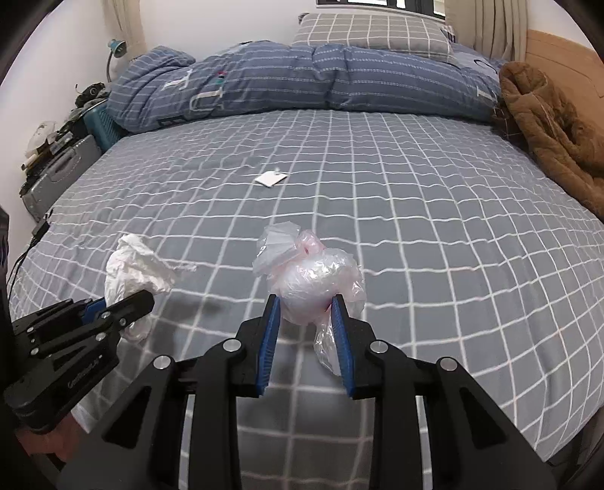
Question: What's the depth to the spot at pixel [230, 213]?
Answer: About 290 mm.

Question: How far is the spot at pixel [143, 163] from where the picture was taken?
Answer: About 498 mm.

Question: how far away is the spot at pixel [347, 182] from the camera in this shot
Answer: About 321 mm.

